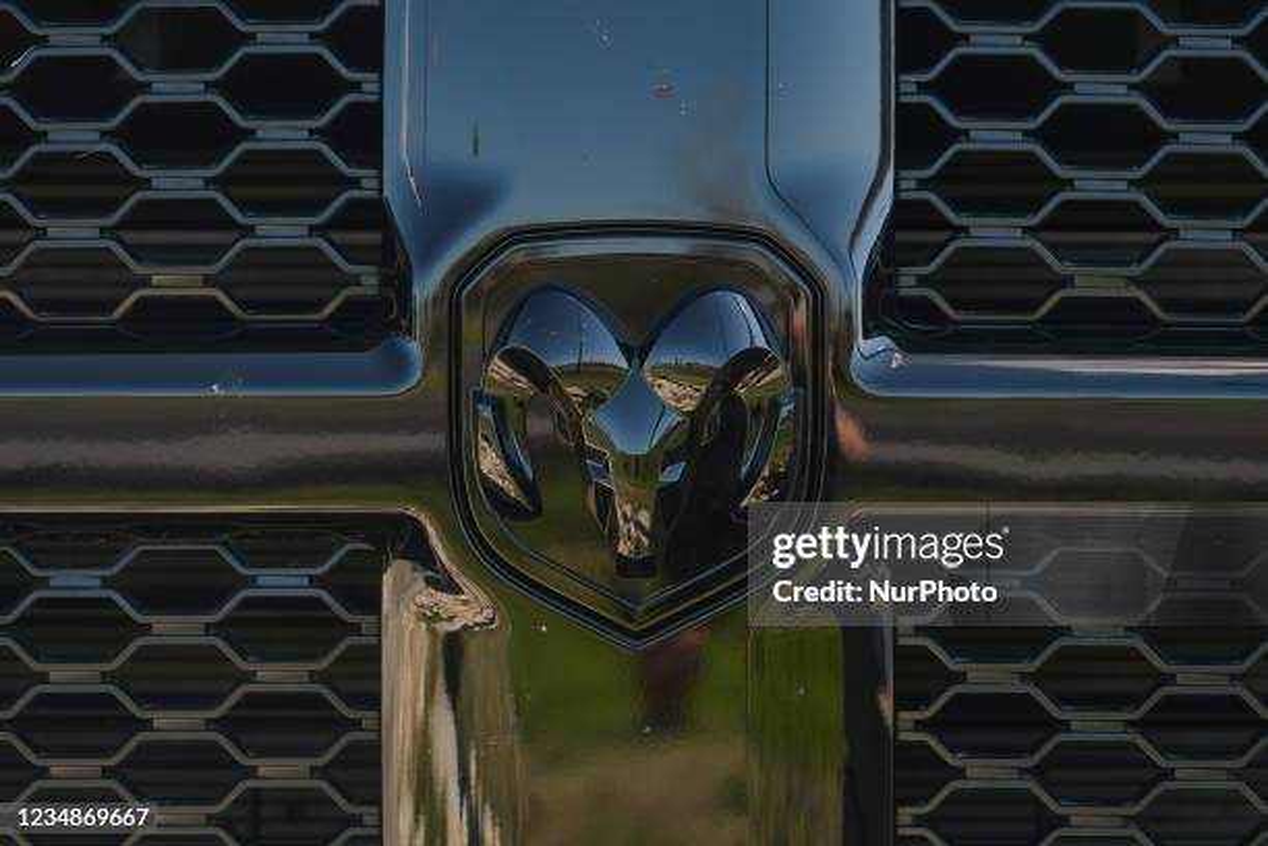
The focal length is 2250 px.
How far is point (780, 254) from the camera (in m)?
1.011
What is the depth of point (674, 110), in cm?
100.3
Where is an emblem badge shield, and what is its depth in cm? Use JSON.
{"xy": [632, 417], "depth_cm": 97.8}
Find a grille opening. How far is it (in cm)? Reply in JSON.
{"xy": [284, 86], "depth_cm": 106.2}
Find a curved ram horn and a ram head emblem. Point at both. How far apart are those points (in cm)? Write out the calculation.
Curved ram horn: pixel (533, 370), depth ~ 99.6 cm
Ram head emblem: pixel (639, 413), depth ~ 97.8 cm
Offset across the image ~ 5.1 cm
Depth offset = 99.6 - 97.8 = 1.8 cm
Distance = sqrt(offset across the image**2 + depth offset**2) = sqrt(5.1**2 + 1.8**2) = 5.4 cm
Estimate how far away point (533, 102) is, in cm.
100.6
